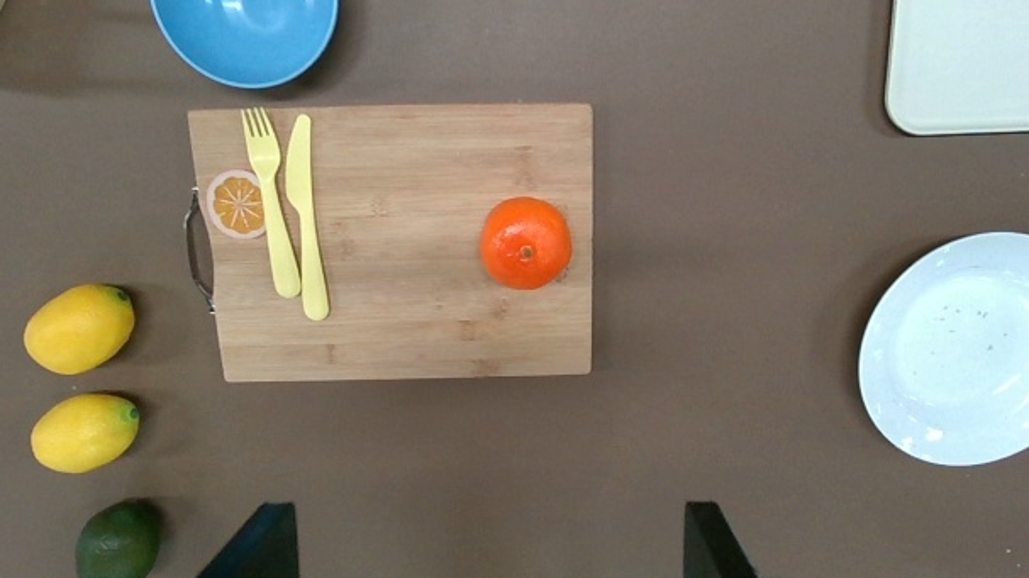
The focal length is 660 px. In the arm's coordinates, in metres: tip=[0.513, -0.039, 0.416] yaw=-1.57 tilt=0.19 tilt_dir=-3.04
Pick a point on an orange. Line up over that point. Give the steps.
Orange: at (526, 234)
Where the gripper would land: (511, 226)
Error right in the image ≈ 0.011 m
Error up in the image ≈ -0.007 m
Image right, in the arm's axes = (cos(yaw), sin(yaw)) = (cos(-1.57), sin(-1.57)) = (0.001, -1.000)
Image up, in the arm's axes = (-sin(yaw), cos(yaw)) = (1.000, 0.001)
Move = error right × image right + error up × image up = 0.011 × (0.001, -1.000) + (-0.007) × (1.000, 0.001) = (-0.007, -0.011) m
Target = tip + move = (0.513, -0.039) + (-0.007, -0.011) = (0.506, -0.050) m
Distance to move = √((-0.007)² + (-0.011)²) = 0.013 m
Lined up to begin with (within 0.02 m)? 0.013 < 0.02, so yes
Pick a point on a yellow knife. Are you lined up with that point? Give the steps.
Yellow knife: at (297, 172)
Where the gripper would land: (511, 226)
Error right in the image ≈ -0.175 m
Error up in the image ≈ 0.039 m
Image right, in the arm's axes = (cos(yaw), sin(yaw)) = (cos(-1.57), sin(-1.57)) = (0.001, -1.000)
Image up, in the arm's axes = (-sin(yaw), cos(yaw)) = (1.000, 0.001)
Move = error right × image right + error up × image up = -0.175 × (0.001, -1.000) + 0.039 × (1.000, 0.001) = (0.039, 0.175) m
Target = tip + move = (0.513, -0.039) + (0.039, 0.175) = (0.552, 0.136) m
Distance to move = √(0.039² + 0.175²) = 0.179 m
Lined up (within 0.02 m)? 0.179 ≥ 0.02, so no
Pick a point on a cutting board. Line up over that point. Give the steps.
Cutting board: at (411, 177)
Where the gripper would land: (511, 226)
Error right in the image ≈ -0.083 m
Error up in the image ≈ 0.032 m
Image right, in the arm's axes = (cos(yaw), sin(yaw)) = (cos(-1.57), sin(-1.57)) = (0.001, -1.000)
Image up, in the arm's axes = (-sin(yaw), cos(yaw)) = (1.000, 0.001)
Move = error right × image right + error up × image up = -0.083 × (0.001, -1.000) + 0.032 × (1.000, 0.001) = (0.032, 0.083) m
Target = tip + move = (0.513, -0.039) + (0.032, 0.083) = (0.545, 0.044) m
Distance to move = √(0.032² + 0.083²) = 0.089 m
Lined up to begin with (within 0.02 m)? 0.089 ≥ 0.02, so no
